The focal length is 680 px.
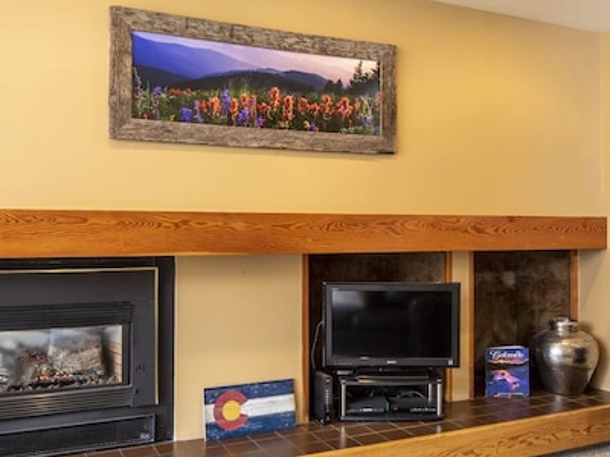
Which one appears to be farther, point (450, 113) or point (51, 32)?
point (450, 113)

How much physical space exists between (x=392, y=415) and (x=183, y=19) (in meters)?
2.36

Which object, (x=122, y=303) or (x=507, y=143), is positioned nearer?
(x=122, y=303)

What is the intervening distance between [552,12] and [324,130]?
169cm

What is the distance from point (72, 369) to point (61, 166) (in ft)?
3.22

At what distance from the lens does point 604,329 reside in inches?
174

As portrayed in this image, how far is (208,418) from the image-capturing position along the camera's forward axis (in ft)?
11.5

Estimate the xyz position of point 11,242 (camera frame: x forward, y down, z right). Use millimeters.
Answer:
(3050, 63, -1268)

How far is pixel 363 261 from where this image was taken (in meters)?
4.15

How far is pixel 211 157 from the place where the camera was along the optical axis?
3.53 metres

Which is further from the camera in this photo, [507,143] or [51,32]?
[507,143]

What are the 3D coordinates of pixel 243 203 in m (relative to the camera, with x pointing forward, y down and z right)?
(3.58, -0.13, -0.32)

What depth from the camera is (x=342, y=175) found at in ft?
12.5

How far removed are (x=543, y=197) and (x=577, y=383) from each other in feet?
3.94

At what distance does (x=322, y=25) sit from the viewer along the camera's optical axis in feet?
12.3

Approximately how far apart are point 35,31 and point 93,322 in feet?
4.54

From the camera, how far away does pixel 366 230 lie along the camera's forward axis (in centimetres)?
374

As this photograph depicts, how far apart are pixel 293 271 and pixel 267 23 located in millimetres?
1346

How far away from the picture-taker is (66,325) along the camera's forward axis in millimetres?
3346

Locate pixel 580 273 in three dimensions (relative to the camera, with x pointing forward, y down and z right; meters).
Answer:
(4.58, 0.31, 1.90)

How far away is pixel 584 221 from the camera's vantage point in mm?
4350
